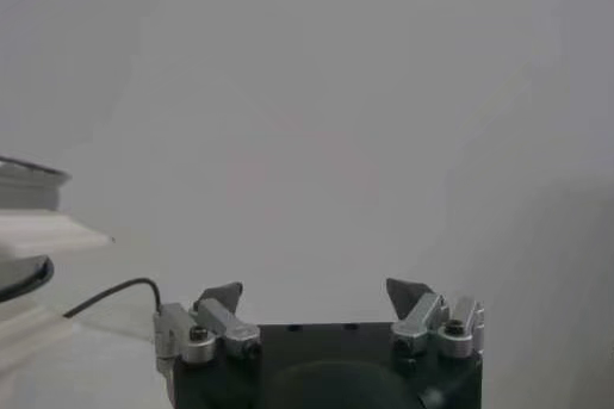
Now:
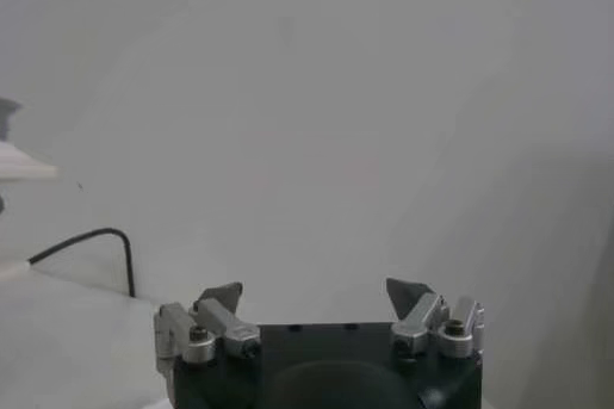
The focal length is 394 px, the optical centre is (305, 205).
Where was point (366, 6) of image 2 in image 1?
[378, 59]
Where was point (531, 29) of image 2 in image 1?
[538, 71]
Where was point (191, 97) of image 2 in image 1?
[215, 150]
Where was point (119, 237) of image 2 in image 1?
[150, 286]
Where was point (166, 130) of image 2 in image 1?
[192, 182]
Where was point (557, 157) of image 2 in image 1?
[575, 193]
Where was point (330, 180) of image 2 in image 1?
[351, 224]
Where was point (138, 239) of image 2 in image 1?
[167, 287]
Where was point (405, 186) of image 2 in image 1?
[425, 227]
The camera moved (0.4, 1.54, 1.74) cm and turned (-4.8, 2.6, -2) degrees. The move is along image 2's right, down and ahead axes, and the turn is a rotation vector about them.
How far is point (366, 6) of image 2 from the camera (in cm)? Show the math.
Same point in image 1: (378, 59)
Lens distortion: small
Corrected for the turn = (378, 59) rotated by (4.8, -2.6, 2) degrees = (368, 24)
Shift in y = 24 - 6 = 18 px
Pixels from centre = 24 - 205 = -181 px
Depth = (focal length * move down - pixels from centre * move ahead) / shift = (394 * 1.54 - (-181) * 1.74) / 18 = (606.76 - (-314.94)) / 18 = 921.7 / 18 = 51.2 cm
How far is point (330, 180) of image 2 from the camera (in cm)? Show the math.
Same point in image 1: (351, 224)
Lens distortion: small
Corrected for the turn = (351, 224) rotated by (4.8, -2.6, 2) degrees = (333, 192)
Shift in y = 192 - 180 = 12 px
Pixels from centre = 192 - 205 = -13 px
Depth = (focal length * move down - pixels from centre * move ahead) / shift = (394 * 1.54 - (-13) * 1.74) / 12 = (606.76 - (-22.62)) / 12 = 629.38 / 12 = 52.4 cm
